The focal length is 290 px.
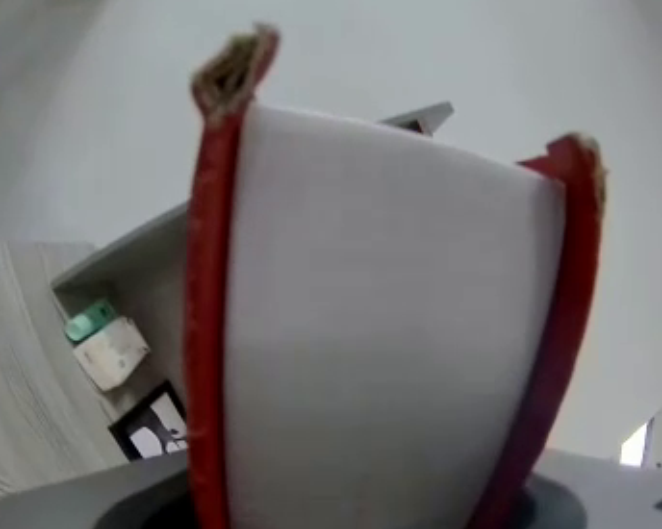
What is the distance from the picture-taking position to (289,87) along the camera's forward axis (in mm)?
451

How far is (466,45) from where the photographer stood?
0.475 meters

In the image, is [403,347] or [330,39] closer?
[403,347]

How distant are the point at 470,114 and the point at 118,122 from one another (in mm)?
631

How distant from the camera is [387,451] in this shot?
0.058 m

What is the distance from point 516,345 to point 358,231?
4.4cm

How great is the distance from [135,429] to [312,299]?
465mm

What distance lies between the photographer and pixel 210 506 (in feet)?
0.176

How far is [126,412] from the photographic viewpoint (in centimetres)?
34.3

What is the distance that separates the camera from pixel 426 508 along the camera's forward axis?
0.204 feet

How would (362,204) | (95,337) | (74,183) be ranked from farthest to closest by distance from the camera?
1. (74,183)
2. (95,337)
3. (362,204)

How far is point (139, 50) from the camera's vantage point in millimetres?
422

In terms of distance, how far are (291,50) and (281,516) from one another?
59.0 cm

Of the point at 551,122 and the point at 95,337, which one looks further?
the point at 551,122

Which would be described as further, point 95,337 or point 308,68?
point 308,68

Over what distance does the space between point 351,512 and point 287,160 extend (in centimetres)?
8.5

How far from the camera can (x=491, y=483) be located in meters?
0.063

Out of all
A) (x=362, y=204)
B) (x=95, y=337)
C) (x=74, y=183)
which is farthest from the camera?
(x=74, y=183)

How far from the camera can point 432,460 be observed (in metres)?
0.060

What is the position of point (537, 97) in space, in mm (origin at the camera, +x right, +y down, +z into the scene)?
(424, -355, 492)

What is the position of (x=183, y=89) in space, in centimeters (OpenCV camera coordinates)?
(-25.0, -30.9, 43.5)

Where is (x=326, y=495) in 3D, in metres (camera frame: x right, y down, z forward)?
(-0.001, 0.057, 0.059)
